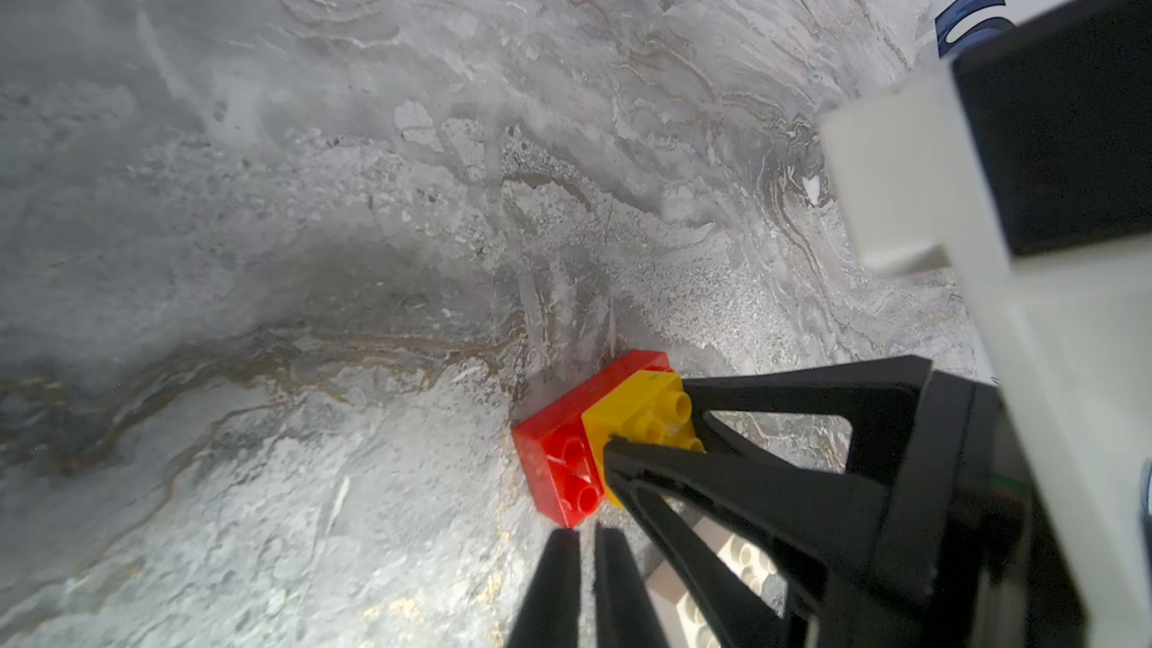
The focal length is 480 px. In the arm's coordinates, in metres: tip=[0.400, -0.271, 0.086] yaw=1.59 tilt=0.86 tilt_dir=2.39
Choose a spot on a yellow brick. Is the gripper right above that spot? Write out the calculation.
Yellow brick: pixel (646, 410)
Where the gripper would land: (446, 478)
Gap right in the image ~ 0.056 m
Gap up in the image ~ 0.018 m
Image right, in the arm's axes = (cos(yaw), sin(yaw)) = (cos(1.59), sin(1.59)) = (-0.019, 1.000)
Image up, in the arm's axes = (-sin(yaw), cos(yaw)) = (-1.000, -0.019)
Move = gap right * image right + gap up * image up = 0.056 * (-0.019, 1.000) + 0.018 * (-1.000, -0.019) = (-0.019, 0.056) m
Target = tip + move = (0.400, -0.271) + (-0.019, 0.056) = (0.381, -0.215) m
Distance to move = sqrt((-0.019)**2 + 0.056**2) = 0.059 m
Lined up (within 0.02 m)? 0.059 >= 0.02, so no
